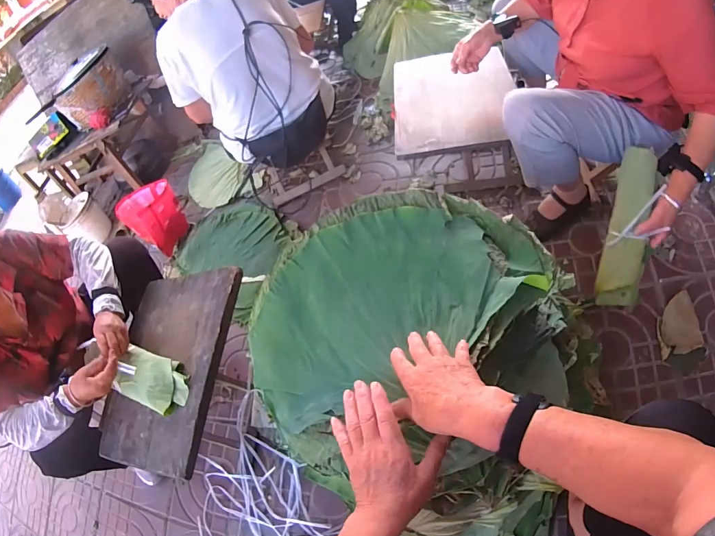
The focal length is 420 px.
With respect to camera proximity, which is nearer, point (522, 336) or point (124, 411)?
point (522, 336)

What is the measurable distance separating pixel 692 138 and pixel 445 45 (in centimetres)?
103.2

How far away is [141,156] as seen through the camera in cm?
183.4

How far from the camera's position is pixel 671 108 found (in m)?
0.72

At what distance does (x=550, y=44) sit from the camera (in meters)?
0.96

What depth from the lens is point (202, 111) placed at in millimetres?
1155

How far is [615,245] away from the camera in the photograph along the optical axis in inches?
29.48

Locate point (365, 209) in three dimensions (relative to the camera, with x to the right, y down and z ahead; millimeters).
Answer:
(12, -91, 650)

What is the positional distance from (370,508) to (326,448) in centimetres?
13.9

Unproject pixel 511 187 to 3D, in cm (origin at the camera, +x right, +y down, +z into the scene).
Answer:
(46.4, -24.1, 119.7)

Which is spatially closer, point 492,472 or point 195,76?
point 492,472

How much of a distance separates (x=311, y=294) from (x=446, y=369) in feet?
0.84

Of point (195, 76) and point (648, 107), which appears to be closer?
point (648, 107)

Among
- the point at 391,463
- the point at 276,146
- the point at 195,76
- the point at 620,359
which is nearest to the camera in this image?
the point at 391,463

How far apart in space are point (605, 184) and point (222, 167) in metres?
1.48

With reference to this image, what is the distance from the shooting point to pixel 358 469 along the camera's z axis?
0.43 metres

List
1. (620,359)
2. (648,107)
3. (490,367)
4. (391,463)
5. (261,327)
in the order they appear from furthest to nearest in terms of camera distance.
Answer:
(620,359)
(648,107)
(261,327)
(490,367)
(391,463)

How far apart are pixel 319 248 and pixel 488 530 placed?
2.097ft

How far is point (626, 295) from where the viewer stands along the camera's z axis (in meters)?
0.72

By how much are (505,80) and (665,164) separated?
0.53 m

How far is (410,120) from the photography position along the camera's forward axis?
103.4 cm

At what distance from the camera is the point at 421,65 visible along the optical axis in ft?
3.85

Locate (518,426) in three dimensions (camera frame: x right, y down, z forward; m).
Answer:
(0.141, 0.142, 0.336)
